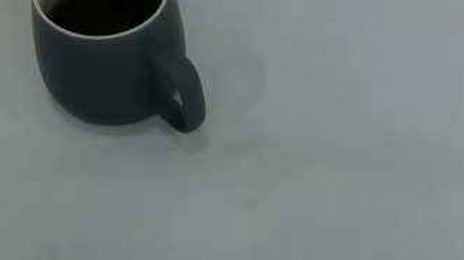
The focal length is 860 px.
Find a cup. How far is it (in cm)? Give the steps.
Location: (130, 76)
Edges: (38, 64), (180, 24)
Size in pixels = sqrt((180 - 38)^2 + (64 - 24)^2) = 148 px
Physical size: about 9.3 cm
Depth = focal length * physical size / size in pixels = 860 * 9.3 / 148 = 54.0 cm
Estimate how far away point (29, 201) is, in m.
0.537
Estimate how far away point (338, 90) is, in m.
0.580
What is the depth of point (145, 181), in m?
0.544
